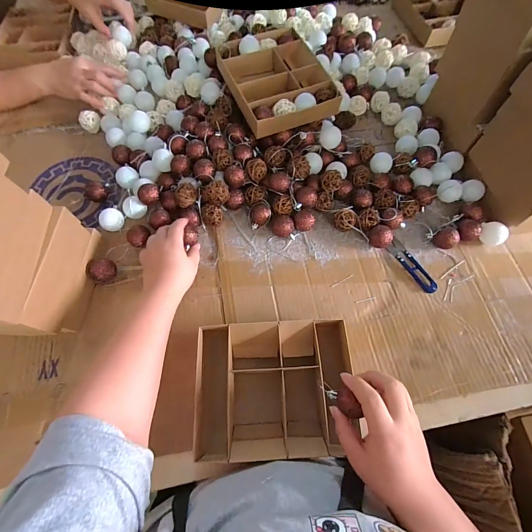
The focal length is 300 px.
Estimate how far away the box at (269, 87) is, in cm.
55.3
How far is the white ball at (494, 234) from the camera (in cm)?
49.9
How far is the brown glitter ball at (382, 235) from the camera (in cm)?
49.6
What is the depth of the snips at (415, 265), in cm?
49.4
